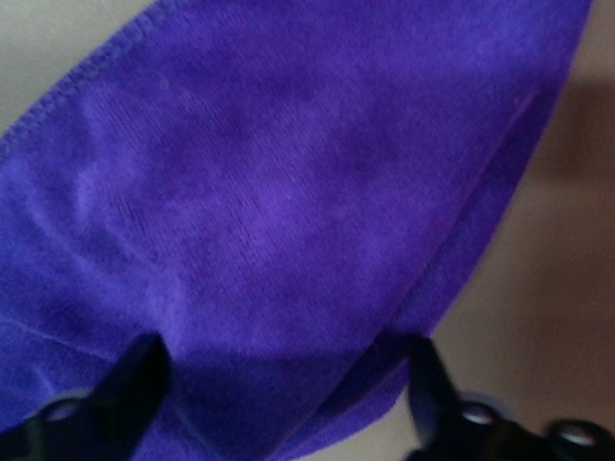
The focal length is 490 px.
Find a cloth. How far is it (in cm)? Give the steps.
Position in the image: (270, 179)
Endpoints: (152, 5), (405, 336)
Size in pixels = sqrt((405 - 152)^2 + (336 - 5)^2) = 417 px
Real size: about 12.1 cm
Distance = focal length * real size / size in pixels = 490 * 12.1 / 417 = 14.2 cm
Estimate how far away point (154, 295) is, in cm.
14.5
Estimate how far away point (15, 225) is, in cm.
14.9
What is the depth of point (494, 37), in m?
0.125
